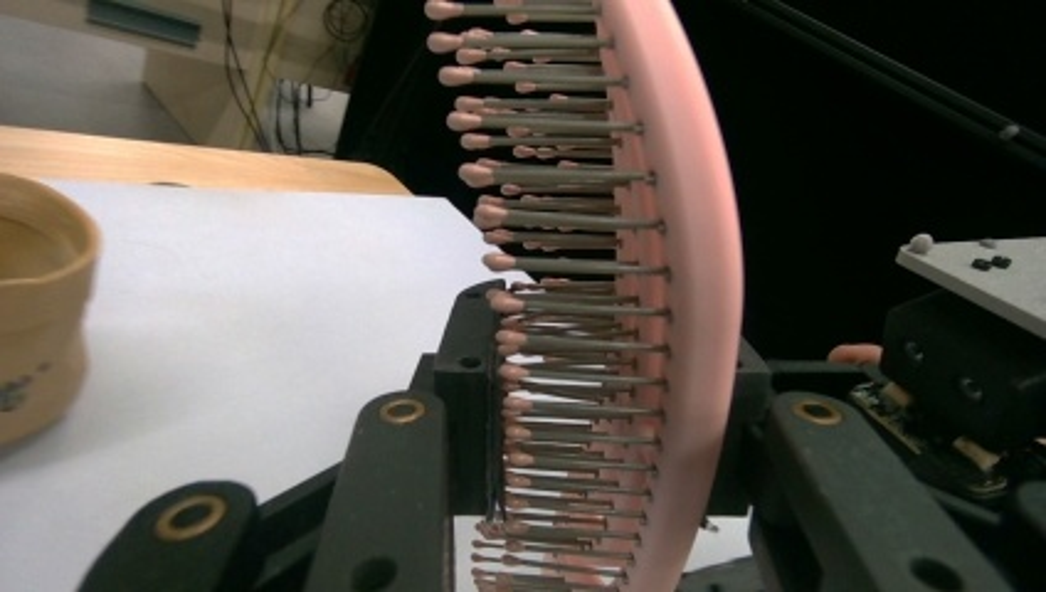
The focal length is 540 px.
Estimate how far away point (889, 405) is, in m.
0.181
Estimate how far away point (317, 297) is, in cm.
34.1
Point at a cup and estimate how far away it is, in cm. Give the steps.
Pixel: (48, 230)
Opposite edges: (50, 188), (50, 423)
Size in pixels = 423 - 188 = 235 px
Actual size ~ 8.5 cm
Depth = focal length * actual size / size in pixels = 540 * 8.5 / 235 = 19.5 cm
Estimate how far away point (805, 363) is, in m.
0.193
